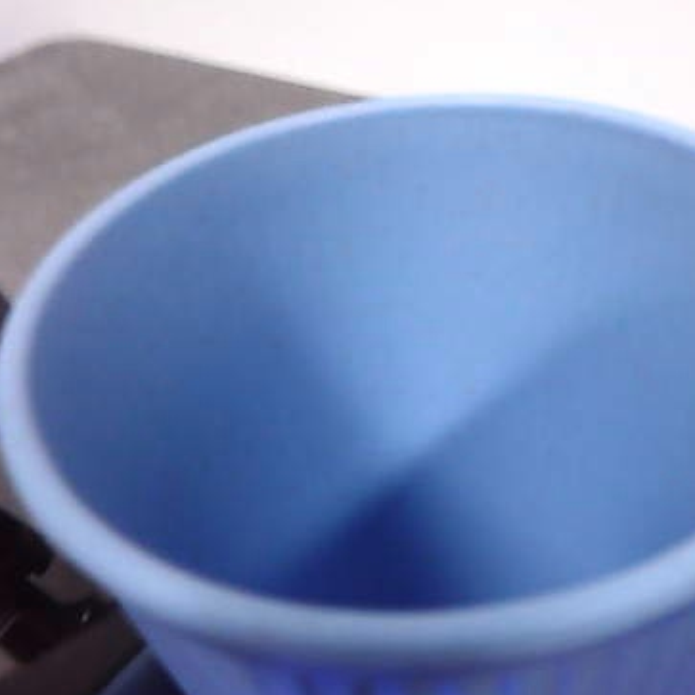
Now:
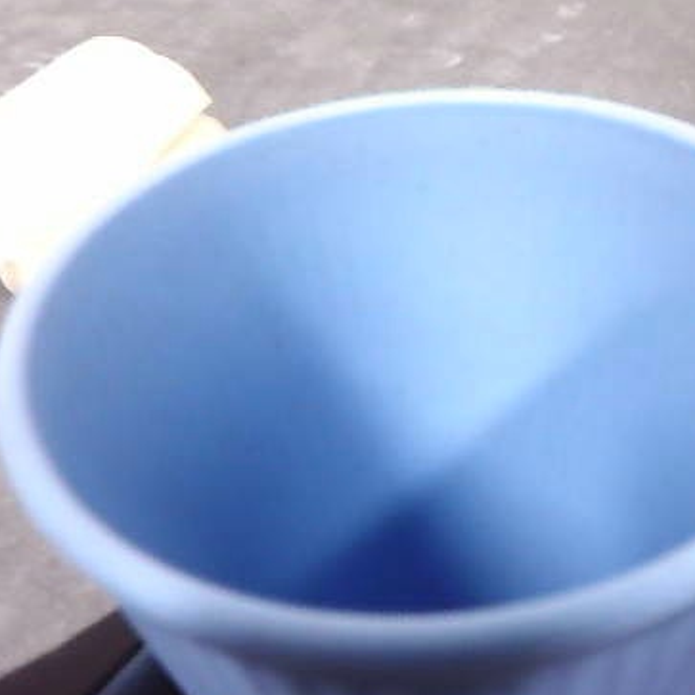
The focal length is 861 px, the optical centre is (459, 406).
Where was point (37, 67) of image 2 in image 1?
hidden
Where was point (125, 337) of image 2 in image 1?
moved
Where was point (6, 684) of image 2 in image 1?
on the gripper
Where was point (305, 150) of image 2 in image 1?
moved
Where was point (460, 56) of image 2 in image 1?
hidden
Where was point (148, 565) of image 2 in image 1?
on the gripper
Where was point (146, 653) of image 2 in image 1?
on the gripper
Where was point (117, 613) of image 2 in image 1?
on the gripper
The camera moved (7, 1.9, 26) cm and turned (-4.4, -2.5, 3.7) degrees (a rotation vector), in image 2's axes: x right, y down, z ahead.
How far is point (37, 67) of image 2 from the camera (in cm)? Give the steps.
Match in image 1: hidden, so can't triangulate
Depth by eye ≈ 35.9 cm
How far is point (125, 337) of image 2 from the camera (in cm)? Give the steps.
Match in image 1: it moved, so can't triangulate
Depth by eye ≈ 9.2 cm
